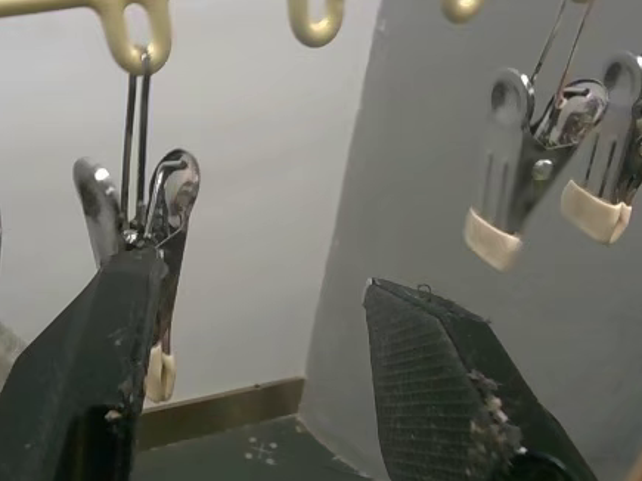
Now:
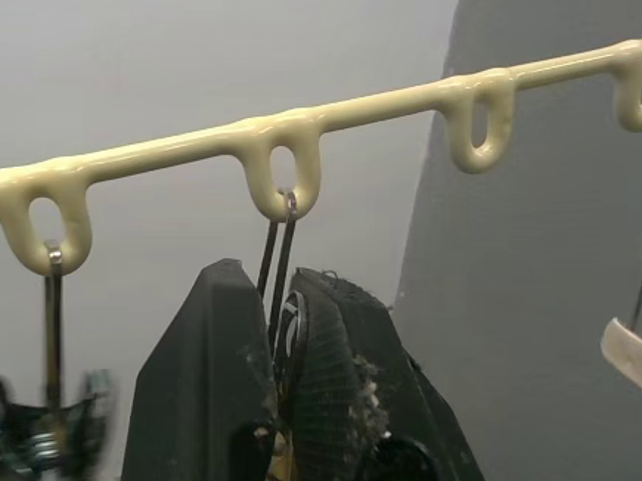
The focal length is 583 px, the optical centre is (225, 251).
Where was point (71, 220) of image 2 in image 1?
moved
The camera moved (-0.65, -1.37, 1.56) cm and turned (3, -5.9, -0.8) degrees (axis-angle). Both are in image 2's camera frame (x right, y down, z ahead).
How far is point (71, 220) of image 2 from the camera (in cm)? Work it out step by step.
Match in image 1: it moved, so can't triangulate
Estimated depth ≈ 11.6 cm
